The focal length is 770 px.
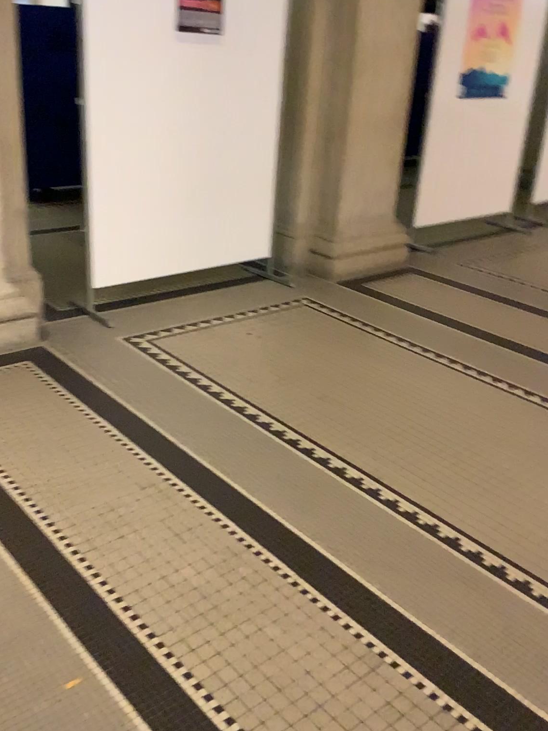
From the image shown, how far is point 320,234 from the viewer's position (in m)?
4.78

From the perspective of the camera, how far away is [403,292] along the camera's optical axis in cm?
458

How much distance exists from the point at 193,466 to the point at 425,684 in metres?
1.10

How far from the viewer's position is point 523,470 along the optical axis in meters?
2.81

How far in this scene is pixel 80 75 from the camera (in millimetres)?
3470

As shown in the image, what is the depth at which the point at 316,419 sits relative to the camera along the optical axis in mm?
3059

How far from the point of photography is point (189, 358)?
3509 mm

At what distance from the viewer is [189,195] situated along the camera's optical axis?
13.5ft

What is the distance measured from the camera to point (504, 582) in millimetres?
2245

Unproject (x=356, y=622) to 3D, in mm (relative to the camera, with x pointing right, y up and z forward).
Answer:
(214, -669, 2049)

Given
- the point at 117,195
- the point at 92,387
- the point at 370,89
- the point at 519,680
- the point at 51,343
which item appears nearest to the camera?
the point at 519,680

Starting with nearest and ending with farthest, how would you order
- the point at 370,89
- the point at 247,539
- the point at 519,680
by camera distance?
the point at 519,680 < the point at 247,539 < the point at 370,89

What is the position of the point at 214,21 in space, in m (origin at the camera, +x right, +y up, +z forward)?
(-0.30, 1.73, 3.77)

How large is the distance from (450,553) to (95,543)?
3.43ft

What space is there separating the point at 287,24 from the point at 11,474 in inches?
119

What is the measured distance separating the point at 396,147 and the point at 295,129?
0.66 meters

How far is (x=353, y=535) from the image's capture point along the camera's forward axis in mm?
2388

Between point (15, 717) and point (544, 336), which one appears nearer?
point (15, 717)

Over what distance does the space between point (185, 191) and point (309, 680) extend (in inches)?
112

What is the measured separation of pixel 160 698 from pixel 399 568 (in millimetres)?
800

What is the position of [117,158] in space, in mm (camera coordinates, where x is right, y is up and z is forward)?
(-785, 1034, 3793)

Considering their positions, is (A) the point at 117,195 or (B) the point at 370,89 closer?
(A) the point at 117,195

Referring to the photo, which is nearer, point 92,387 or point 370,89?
point 92,387
